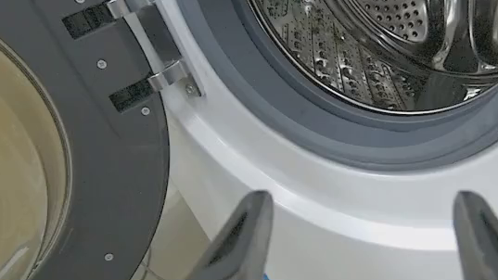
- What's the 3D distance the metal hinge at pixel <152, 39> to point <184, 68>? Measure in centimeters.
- 4.0 centimeters.
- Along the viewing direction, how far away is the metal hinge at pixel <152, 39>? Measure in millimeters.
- 477 millimeters.
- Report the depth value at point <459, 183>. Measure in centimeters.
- 36.8 centimeters.
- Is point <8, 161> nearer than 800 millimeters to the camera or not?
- Yep.
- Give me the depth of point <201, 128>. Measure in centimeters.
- 53.7 centimeters.
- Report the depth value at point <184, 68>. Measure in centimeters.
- 49.6 centimeters.
